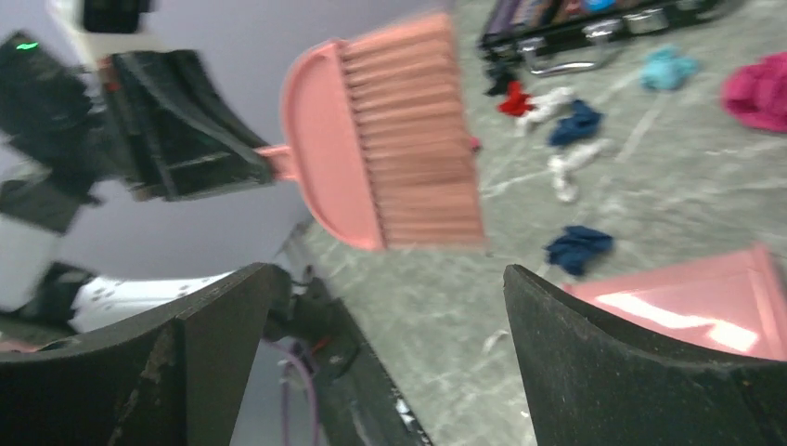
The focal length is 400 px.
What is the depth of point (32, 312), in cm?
47.5
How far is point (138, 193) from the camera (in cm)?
27.9
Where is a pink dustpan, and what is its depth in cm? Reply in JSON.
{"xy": [709, 301], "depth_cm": 28.6}
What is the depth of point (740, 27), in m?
0.357
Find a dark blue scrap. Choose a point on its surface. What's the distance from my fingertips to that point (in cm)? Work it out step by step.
Where the fingertips would meet: pixel (385, 271), depth ≈ 14.9 cm
Dark blue scrap: pixel (583, 242), depth ≈ 36.5 cm
Ahead = object depth − fingertip depth = 36.5 − 14.9 = 21.6 cm
Right of the fingertips ≈ 17.2 cm
Down from the fingertips ≈ 0.0 cm
Straight-line distance = √(ahead² + right² + down²) = √(21.6² + 17.2² + 0.0²) = 27.6 cm
